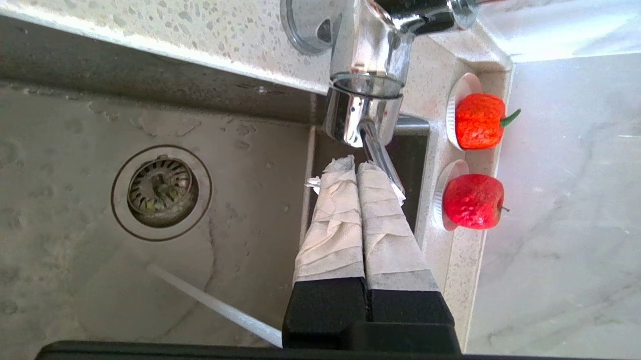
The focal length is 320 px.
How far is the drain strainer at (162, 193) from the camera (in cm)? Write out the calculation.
True size ≈ 10.9 cm
Edges: (112, 193), (211, 193)
Size in pixels = 211 - 112 = 99 px
Distance = focal length × true size / size in pixels = 320 × 10.9 / 99 = 35.2 cm
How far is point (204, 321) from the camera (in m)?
0.42
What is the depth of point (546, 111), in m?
0.44
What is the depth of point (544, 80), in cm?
44.0
